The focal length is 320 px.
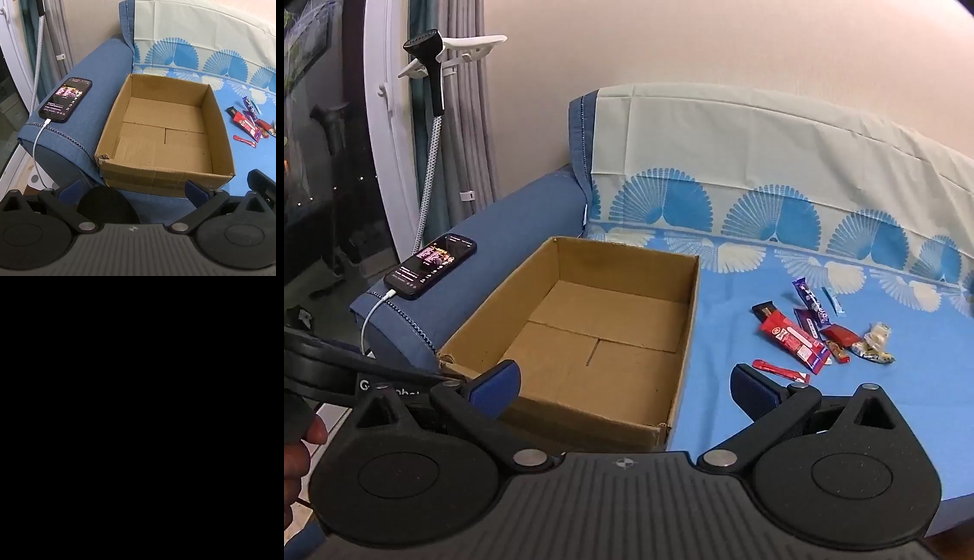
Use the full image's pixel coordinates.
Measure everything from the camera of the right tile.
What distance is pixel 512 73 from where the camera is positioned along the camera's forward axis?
913mm

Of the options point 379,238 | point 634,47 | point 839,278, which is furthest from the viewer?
point 379,238

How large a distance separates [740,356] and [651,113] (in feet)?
2.06

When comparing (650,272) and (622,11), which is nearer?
(650,272)

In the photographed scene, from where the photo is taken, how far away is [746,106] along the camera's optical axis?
2.239 ft

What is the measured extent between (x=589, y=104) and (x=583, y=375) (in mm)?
710

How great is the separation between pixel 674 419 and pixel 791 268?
0.62 metres

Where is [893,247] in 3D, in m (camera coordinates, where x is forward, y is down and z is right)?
(0.677, -0.115, 0.752)

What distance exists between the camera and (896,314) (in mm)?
587

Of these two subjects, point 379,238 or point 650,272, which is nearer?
point 650,272

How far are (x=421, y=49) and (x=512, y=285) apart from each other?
70.9cm

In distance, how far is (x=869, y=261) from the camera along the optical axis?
0.72 meters

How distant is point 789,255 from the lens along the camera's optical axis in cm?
77.4

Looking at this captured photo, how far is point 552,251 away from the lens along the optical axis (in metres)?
0.61

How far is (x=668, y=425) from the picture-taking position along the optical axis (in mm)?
280

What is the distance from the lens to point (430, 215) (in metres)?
0.90

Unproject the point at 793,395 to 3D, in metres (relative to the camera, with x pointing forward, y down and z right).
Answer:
(0.082, 0.032, 0.049)

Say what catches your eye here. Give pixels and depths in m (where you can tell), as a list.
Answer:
- blue sofa cover [859,384]
- charging phone [431,268]: 0.429 m
- armrest [509,224]: 0.601 m
- open cardboard box [526,358]: 0.482 m
- snacks [819,334]: 0.549 m
